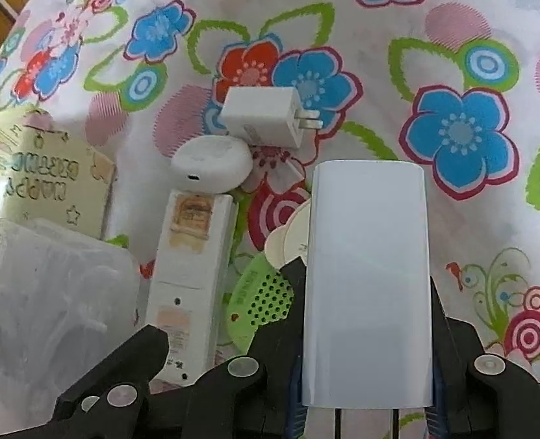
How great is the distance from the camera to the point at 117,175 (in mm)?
303

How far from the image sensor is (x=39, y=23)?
433mm

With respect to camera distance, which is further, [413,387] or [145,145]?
[145,145]

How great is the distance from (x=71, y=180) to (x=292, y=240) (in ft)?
0.525

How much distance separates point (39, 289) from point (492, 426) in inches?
5.49

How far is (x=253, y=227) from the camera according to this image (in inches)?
10.17

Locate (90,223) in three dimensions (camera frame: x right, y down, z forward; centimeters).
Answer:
(-13.5, 0.5, 27.7)

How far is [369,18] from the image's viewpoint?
28.4 centimetres

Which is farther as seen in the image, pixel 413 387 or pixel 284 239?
pixel 284 239

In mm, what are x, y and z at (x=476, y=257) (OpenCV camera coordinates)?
(120, 24, 213)

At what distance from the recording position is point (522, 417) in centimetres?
5.5

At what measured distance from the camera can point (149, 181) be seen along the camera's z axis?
0.293 meters

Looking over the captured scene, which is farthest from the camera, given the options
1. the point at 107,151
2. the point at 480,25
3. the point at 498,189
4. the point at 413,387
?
the point at 107,151

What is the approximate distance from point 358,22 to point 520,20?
0.137 m

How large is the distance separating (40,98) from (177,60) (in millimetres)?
181

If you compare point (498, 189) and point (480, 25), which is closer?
point (498, 189)

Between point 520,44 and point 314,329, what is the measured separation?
0.289 meters

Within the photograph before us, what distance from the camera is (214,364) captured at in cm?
23.6

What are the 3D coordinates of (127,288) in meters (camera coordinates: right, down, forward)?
(-0.047, 0.022, 0.123)

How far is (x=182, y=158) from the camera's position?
0.255 m

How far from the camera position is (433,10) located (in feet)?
0.889

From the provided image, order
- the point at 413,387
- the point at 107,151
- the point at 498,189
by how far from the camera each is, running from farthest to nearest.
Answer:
the point at 107,151 → the point at 498,189 → the point at 413,387

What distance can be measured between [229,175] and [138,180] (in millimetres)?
91
